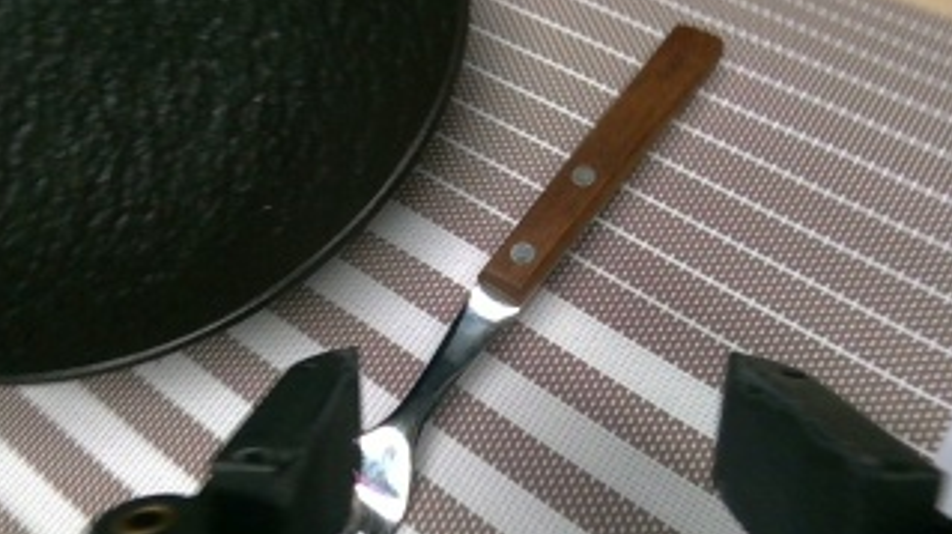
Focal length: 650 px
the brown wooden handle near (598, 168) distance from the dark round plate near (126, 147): 14 centimeters
